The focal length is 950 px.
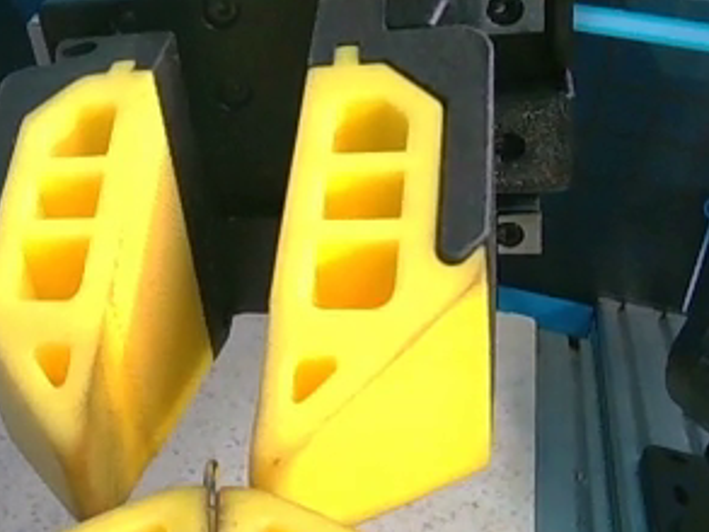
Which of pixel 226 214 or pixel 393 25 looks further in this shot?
pixel 226 214

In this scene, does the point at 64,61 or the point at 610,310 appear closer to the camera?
the point at 64,61

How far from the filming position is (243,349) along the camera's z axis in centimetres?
59.6

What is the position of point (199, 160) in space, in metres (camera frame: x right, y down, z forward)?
(-0.027, -0.019, 0.164)

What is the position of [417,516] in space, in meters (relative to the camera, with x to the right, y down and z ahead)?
(0.029, 0.122, 0.481)

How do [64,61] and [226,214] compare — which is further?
[226,214]

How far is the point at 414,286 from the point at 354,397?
15 millimetres

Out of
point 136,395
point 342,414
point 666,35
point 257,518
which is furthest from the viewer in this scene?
point 666,35

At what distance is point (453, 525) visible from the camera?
47.9cm

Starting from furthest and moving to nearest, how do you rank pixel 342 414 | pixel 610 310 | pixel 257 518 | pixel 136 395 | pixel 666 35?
pixel 610 310
pixel 666 35
pixel 136 395
pixel 342 414
pixel 257 518

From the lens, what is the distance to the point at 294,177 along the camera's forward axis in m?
0.123

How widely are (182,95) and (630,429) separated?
0.493 m

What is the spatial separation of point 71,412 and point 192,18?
7.4 centimetres

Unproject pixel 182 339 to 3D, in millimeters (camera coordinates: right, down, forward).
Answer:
(-27, 12, 149)

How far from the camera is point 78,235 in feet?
0.406

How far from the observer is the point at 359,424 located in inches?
4.22

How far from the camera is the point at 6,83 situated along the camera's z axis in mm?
141

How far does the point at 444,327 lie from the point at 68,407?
0.146ft

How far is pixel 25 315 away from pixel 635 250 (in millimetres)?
678

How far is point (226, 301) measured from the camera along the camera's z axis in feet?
0.601

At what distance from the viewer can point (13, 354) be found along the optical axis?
0.113 meters

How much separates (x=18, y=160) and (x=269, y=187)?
5.3 cm

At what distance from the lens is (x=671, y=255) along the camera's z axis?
2.441 feet
